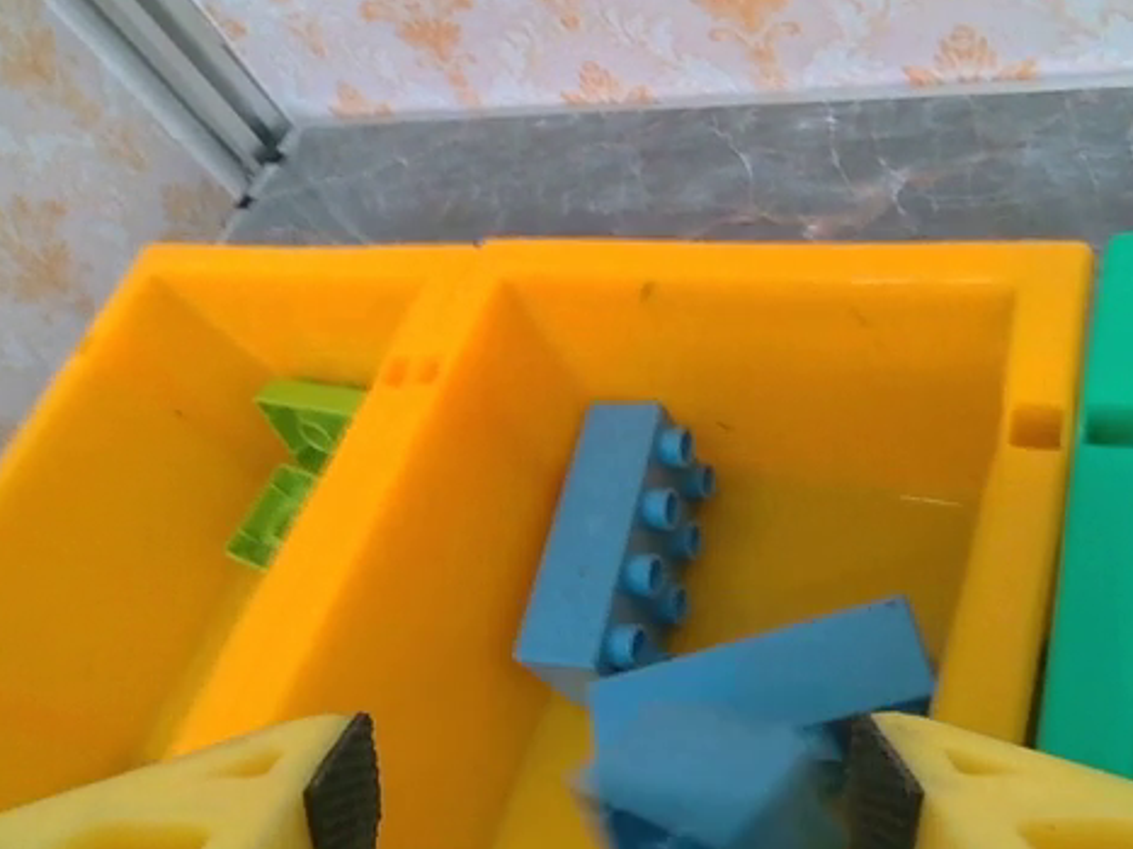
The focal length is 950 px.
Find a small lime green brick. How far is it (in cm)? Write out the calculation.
Pixel: (255, 542)
Endpoints: (244, 561), (300, 471)
Span in the image = √((300 - 244)² + (561 - 471)²) = 106 px
True span ≈ 3.1 cm
Depth = focal length × true span / span in the image = 950 × 3.1 / 106 = 27.8 cm
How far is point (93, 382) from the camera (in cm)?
24.7
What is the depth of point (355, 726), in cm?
8.7
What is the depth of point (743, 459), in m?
0.225
